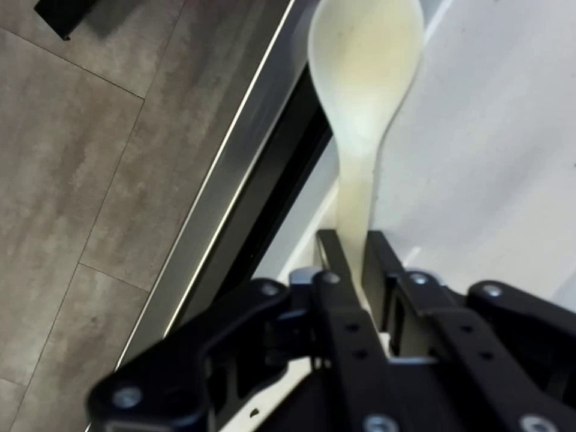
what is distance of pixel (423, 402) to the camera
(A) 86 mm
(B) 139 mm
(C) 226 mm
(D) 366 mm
(A)
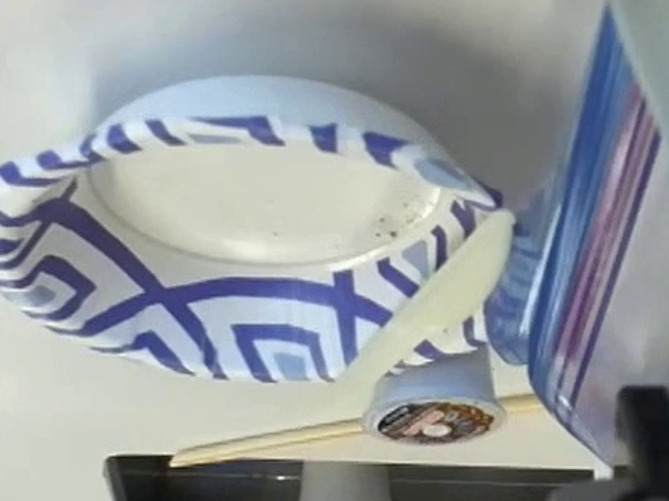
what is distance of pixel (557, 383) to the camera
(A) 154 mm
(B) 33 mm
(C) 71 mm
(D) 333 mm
(D)
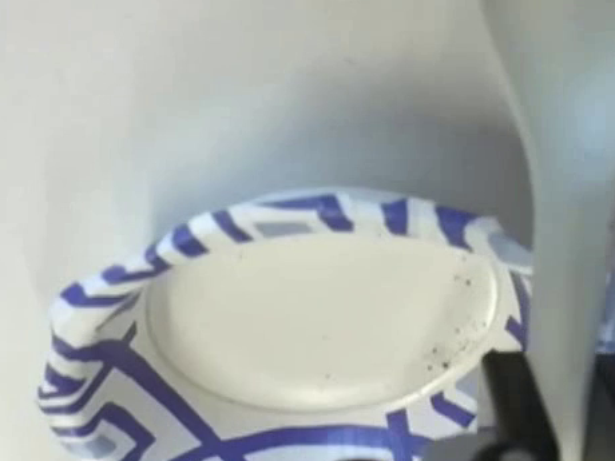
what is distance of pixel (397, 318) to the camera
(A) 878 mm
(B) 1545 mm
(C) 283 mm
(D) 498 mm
(C)
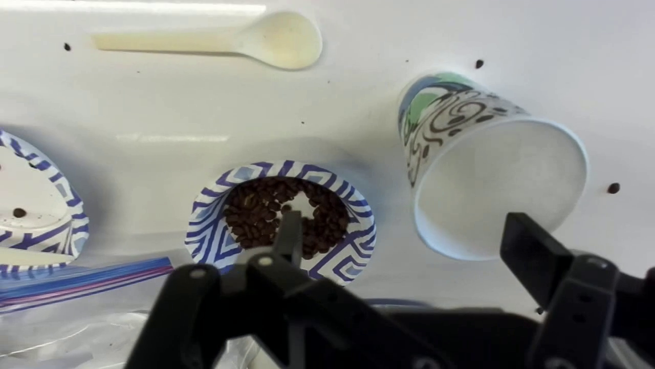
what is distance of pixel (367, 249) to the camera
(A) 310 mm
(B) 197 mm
(A)
